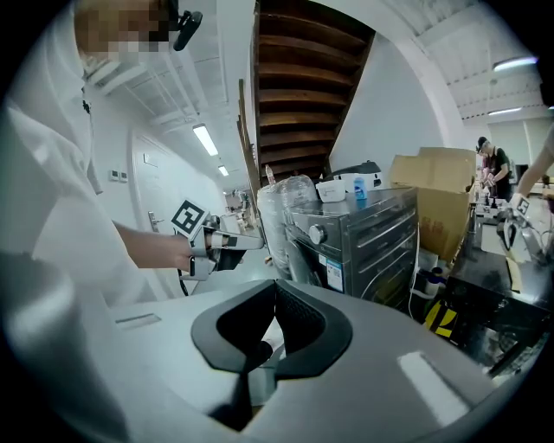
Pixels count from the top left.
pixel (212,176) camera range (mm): 3897
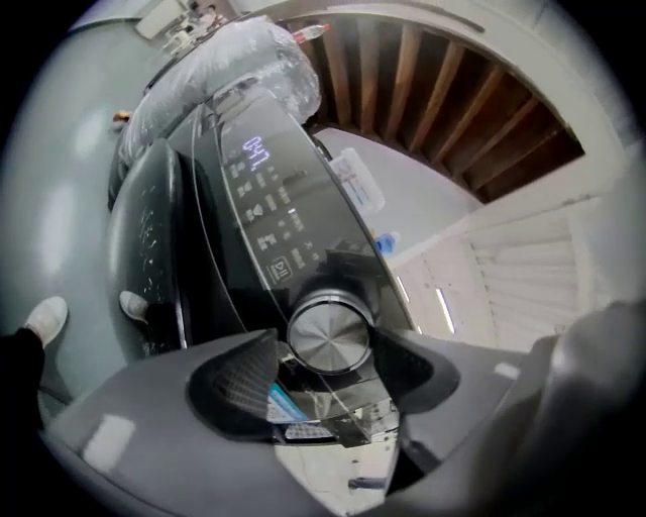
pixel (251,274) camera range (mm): 121
